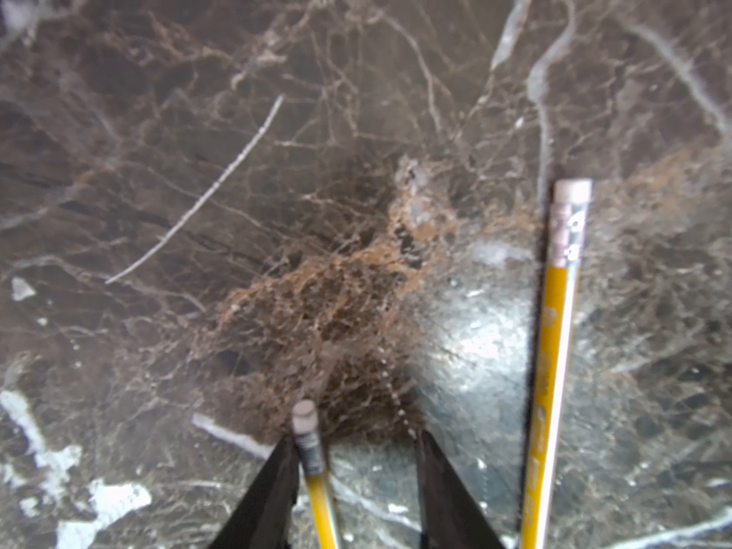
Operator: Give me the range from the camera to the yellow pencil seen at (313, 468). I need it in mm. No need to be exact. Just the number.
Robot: 94
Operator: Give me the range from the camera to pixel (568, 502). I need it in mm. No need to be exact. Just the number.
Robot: 102
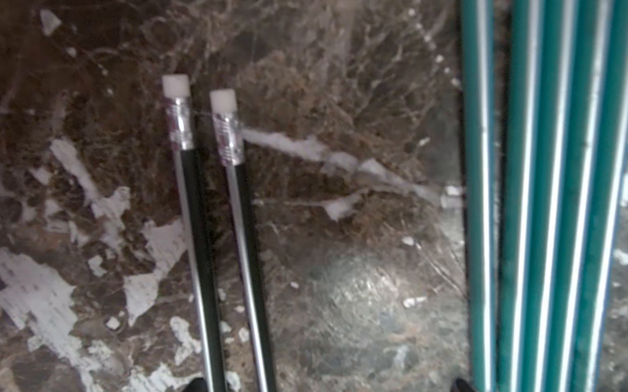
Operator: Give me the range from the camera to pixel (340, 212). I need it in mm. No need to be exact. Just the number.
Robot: 116
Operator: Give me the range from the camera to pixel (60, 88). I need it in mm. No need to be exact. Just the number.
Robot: 117
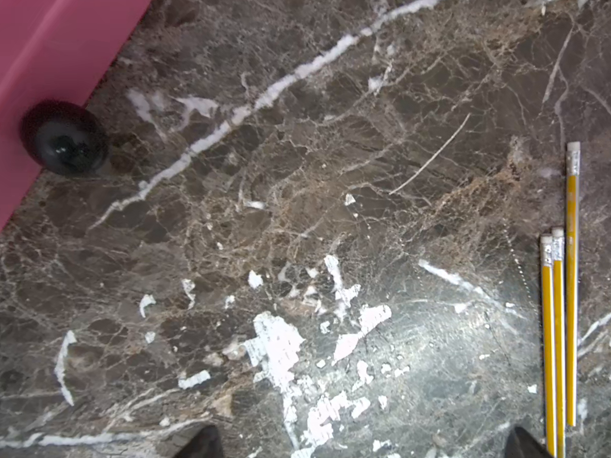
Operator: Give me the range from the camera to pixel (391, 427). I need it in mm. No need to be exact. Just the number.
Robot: 224
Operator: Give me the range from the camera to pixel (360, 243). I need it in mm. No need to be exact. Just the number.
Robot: 210
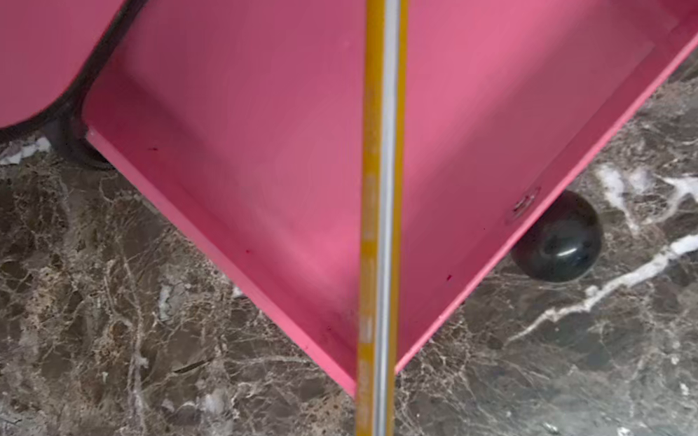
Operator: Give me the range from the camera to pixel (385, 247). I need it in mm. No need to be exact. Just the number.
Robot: 80
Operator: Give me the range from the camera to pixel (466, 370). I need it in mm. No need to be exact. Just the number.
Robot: 191
